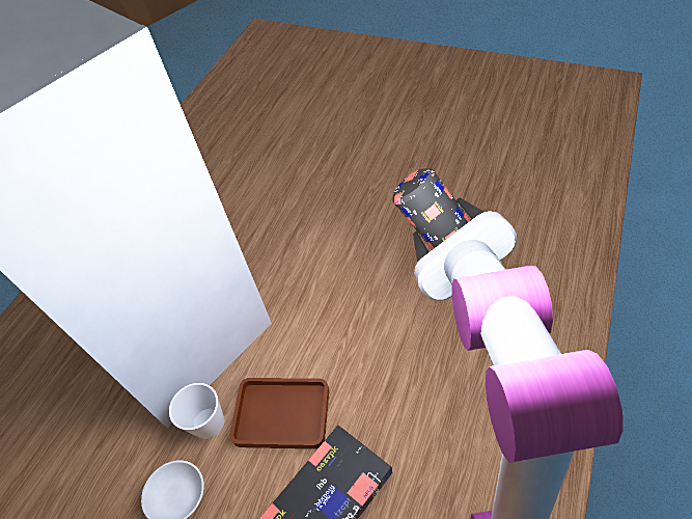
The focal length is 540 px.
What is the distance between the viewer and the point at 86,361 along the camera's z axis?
1.050 metres

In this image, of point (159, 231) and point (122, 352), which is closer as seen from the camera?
point (159, 231)

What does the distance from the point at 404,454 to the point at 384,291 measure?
32.5 cm

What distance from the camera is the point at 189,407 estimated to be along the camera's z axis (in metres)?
0.933

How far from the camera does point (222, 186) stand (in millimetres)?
1305

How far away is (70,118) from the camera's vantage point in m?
0.561

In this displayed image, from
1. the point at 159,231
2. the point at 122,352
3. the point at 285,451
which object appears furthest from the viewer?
the point at 285,451

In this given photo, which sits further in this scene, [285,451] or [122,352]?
[285,451]

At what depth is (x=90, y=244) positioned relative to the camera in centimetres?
65.1

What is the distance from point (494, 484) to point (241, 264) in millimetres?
537

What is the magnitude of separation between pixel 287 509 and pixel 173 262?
1.337 feet

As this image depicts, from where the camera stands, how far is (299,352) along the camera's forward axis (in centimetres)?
101.4

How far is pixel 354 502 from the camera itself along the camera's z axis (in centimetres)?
81.0

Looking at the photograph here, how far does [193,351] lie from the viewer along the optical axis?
905 millimetres

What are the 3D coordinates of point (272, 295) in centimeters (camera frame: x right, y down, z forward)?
(-14.9, 7.3, 109.9)

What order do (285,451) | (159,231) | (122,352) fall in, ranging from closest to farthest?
1. (159,231)
2. (122,352)
3. (285,451)

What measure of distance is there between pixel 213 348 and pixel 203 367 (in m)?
0.040

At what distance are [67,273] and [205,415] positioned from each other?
409 millimetres

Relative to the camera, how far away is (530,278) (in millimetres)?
528

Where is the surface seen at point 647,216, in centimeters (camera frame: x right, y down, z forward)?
(128.8, -18.4, 226.2)

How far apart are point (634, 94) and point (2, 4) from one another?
134.2 centimetres

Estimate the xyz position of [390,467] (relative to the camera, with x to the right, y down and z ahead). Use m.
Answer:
(0.070, 0.326, 0.835)
